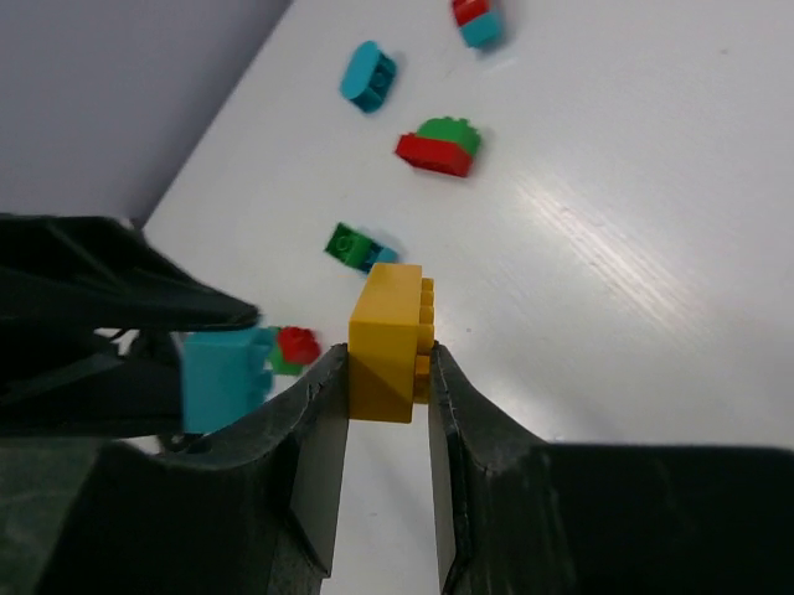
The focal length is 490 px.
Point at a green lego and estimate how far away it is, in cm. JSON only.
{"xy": [442, 129], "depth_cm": 41.6}
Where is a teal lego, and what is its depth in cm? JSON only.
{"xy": [227, 383], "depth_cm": 15.1}
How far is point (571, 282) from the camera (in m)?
0.362
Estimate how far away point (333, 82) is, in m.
0.553
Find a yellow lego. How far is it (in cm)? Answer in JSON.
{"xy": [390, 341], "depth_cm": 13.6}
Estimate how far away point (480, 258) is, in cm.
40.7
